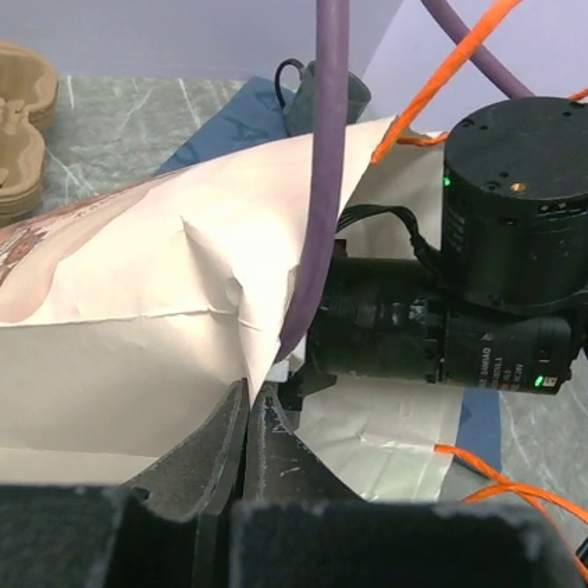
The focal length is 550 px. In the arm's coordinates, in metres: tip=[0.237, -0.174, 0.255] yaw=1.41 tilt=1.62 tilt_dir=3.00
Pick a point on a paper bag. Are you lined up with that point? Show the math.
Paper bag: at (57, 348)
Spot straight below the gripper: (254, 396)
Gap right in the image ≈ -0.055 m
Gap up in the image ≈ 0.020 m
Image right, in the arm's axes = (cos(yaw), sin(yaw)) = (cos(1.41), sin(1.41)) = (0.160, 0.987)
Image up, in the arm's axes = (-sin(yaw), cos(yaw)) = (-0.987, 0.160)
Move = gap right * image right + gap up * image up = -0.055 * (0.160, 0.987) + 0.020 * (-0.987, 0.160) = (-0.029, -0.051) m
New position = tip + move = (0.237, -0.174) + (-0.029, -0.051) = (0.208, -0.225) m
Distance to move = sqrt((-0.029)^2 + (-0.051)^2) = 0.059 m
Lined up (within 0.02 m)? 0.059 >= 0.02, so no
